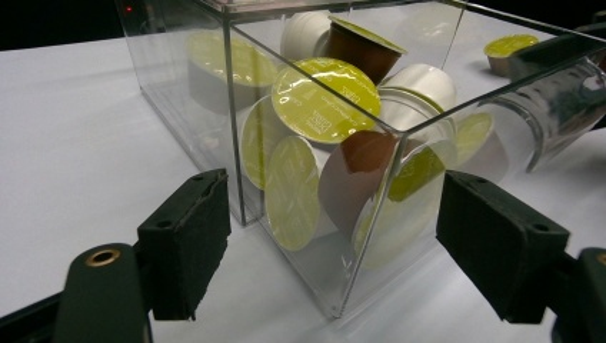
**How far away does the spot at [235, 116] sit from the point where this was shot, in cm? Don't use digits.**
Thirteen centimetres.

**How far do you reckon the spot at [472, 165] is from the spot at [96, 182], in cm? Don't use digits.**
Twenty-one centimetres.

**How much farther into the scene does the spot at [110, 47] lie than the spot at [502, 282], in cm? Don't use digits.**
Twenty-eight centimetres.

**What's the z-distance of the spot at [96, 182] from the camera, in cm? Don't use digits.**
Nineteen centimetres.

